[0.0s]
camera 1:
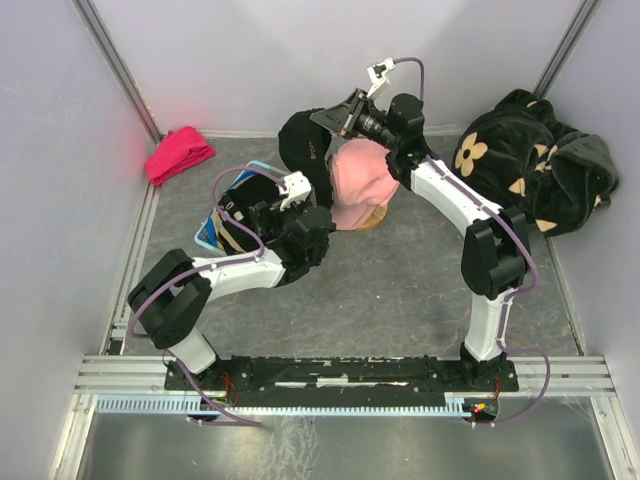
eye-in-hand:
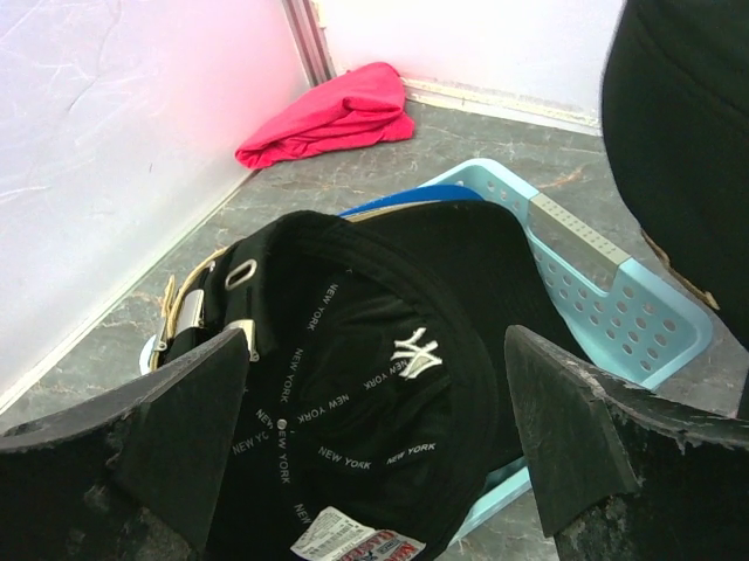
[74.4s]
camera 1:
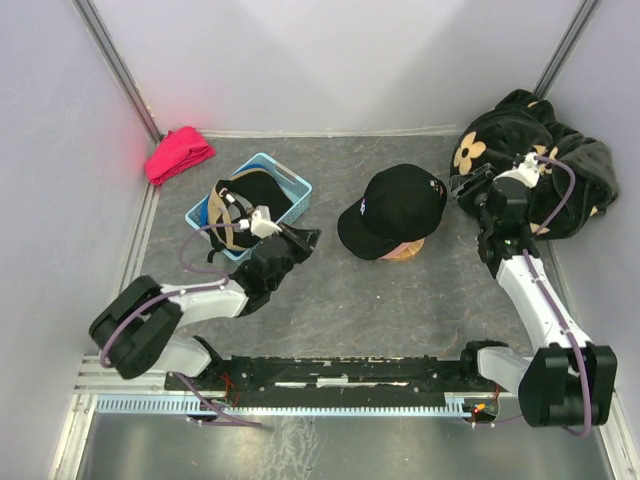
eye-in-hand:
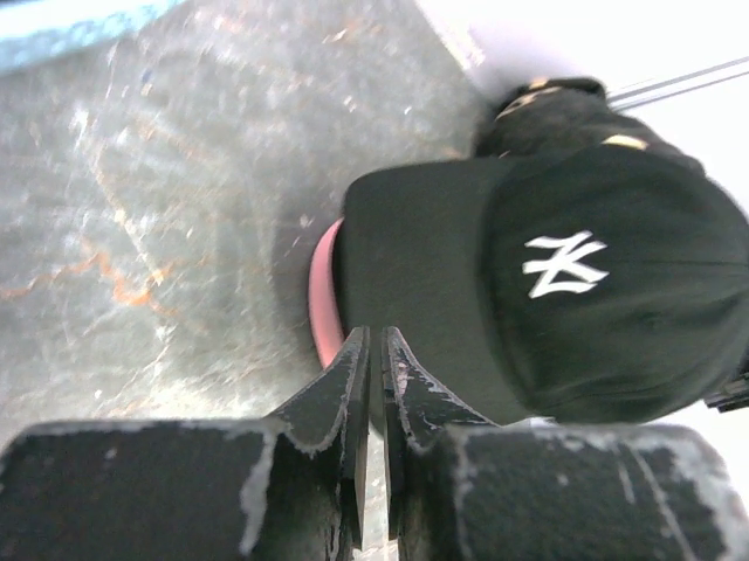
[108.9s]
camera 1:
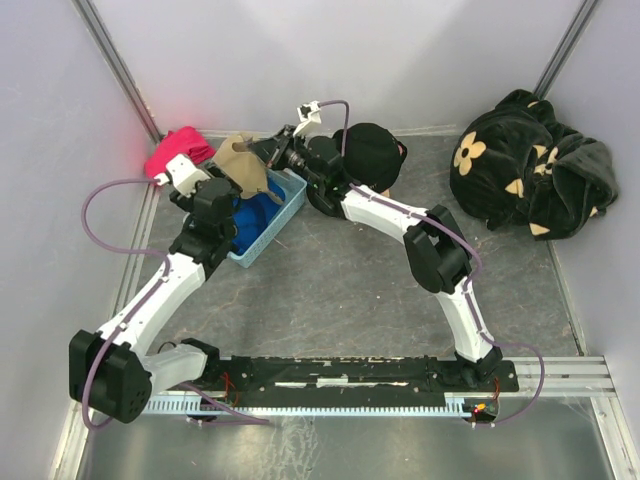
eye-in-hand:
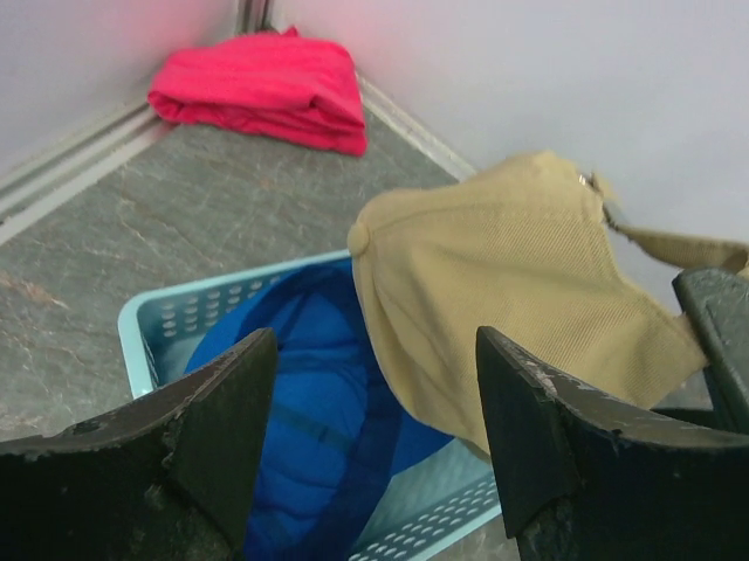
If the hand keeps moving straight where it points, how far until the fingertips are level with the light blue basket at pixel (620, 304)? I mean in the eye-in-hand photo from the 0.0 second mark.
About 0.091m.
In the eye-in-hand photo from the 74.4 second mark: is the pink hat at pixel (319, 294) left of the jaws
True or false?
True.
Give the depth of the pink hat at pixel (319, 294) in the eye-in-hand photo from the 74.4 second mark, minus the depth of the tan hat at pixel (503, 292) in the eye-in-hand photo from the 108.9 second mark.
0.096m.
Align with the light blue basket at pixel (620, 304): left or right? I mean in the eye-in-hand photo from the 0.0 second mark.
Right.
